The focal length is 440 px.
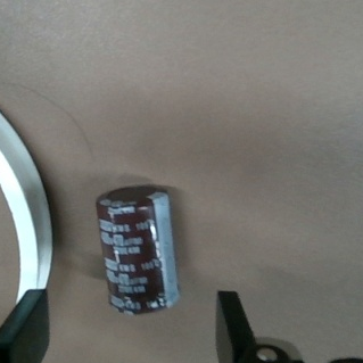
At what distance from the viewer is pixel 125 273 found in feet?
0.57

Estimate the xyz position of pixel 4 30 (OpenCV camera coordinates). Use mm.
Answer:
(-73, -62, 175)

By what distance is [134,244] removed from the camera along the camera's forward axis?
0.17 m

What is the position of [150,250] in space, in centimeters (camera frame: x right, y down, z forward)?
(-1.2, 2.7, 17.1)

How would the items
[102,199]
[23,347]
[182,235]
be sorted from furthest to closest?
[182,235] > [102,199] > [23,347]

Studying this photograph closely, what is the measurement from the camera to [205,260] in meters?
0.20

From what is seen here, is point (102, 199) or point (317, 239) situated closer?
point (102, 199)

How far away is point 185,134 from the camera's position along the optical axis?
0.19 metres

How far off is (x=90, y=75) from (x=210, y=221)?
81 millimetres

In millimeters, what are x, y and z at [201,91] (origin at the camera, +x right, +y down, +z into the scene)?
(8, -37, 182)

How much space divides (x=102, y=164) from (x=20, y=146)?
0.114ft

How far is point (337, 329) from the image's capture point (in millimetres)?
210

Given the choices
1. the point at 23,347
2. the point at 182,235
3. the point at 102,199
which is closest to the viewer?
the point at 23,347

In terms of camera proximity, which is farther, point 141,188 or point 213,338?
point 213,338

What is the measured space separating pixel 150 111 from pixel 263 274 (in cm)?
8.9

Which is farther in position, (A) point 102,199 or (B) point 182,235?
(B) point 182,235

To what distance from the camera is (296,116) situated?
185 millimetres

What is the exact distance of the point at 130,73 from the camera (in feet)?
0.59

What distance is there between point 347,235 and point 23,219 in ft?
0.45

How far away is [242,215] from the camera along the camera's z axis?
19.6 centimetres

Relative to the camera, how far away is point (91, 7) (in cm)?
17.3

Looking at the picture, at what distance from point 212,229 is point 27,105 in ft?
0.32

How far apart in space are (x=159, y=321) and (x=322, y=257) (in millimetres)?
80
